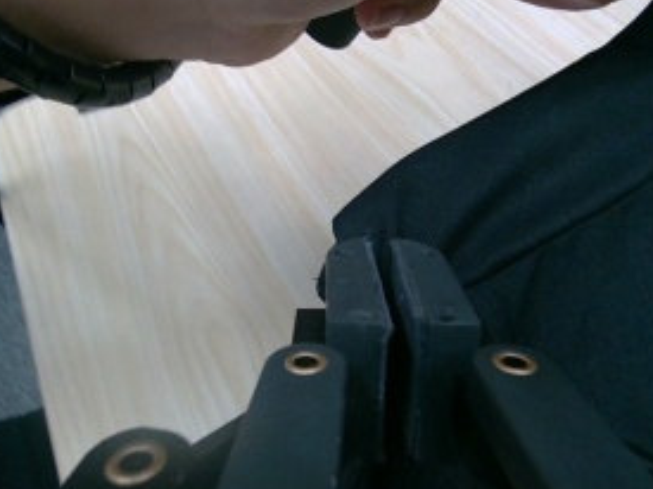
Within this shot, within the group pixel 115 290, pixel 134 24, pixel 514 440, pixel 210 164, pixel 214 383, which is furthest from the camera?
pixel 210 164

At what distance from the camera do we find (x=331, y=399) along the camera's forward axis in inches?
2.46

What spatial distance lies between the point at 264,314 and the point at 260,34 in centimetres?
11.4

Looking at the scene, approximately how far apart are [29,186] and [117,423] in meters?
0.15

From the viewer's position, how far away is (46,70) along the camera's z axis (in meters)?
0.14

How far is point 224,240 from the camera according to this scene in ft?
0.80

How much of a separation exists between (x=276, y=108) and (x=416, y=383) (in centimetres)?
24.4

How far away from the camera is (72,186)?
0.27 metres

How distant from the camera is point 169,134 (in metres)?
0.29

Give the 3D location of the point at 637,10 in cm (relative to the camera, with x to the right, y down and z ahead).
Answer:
(19.5, -14.6, 31.8)

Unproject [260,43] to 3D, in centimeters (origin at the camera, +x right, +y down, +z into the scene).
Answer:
(-2.0, -6.0, 15.4)

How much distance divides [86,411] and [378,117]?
0.20m

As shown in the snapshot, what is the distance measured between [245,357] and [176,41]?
4.72 inches

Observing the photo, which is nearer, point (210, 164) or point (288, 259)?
point (288, 259)

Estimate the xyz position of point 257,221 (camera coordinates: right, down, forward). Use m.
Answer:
(-0.033, -0.011, 0.249)

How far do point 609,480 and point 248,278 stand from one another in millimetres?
192

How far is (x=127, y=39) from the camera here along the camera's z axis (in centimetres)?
14.6

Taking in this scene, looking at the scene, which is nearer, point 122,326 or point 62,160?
point 122,326

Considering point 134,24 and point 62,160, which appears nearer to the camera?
point 134,24

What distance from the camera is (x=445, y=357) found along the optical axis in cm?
7.6

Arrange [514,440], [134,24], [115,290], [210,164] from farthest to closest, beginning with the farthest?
[210,164] → [115,290] → [134,24] → [514,440]

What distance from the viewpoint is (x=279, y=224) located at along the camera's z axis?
248mm

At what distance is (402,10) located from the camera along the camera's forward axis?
0.563ft
